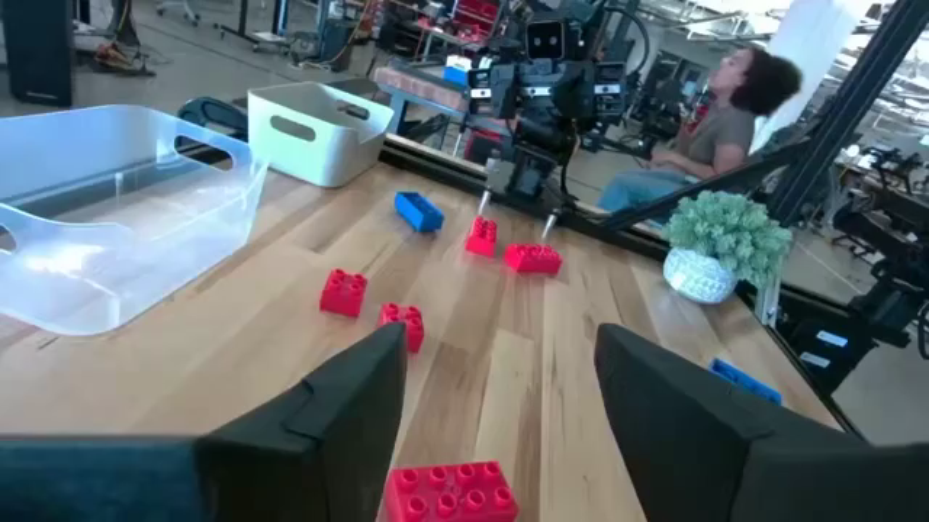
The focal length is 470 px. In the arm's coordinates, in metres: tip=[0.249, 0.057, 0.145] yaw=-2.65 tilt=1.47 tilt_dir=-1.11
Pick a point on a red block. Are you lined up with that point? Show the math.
Red block: at (452, 490)
Spot straight below the gripper: below the image
Offset right in the image: about 0.026 m
Offset up in the image: about 0.080 m
Image right, in the arm's axes = (cos(yaw), sin(yaw)) = (cos(-2.65), sin(-2.65)) = (-0.882, -0.472)
Image up, in the arm's axes = (-sin(yaw), cos(yaw)) = (0.472, -0.882)
Move = offset right * image right + offset up * image up = 0.026 * (-0.882, -0.472) + 0.080 * (0.472, -0.882) = (0.015, -0.083) m
Goal = tip + move = (0.249, 0.057) + (0.015, -0.083) = (0.264, -0.026) m
Distance to move = sqrt(0.015^2 + (-0.083)^2) = 0.084 m
Lined up (within 0.02 m)? 0.084 >= 0.02, so no
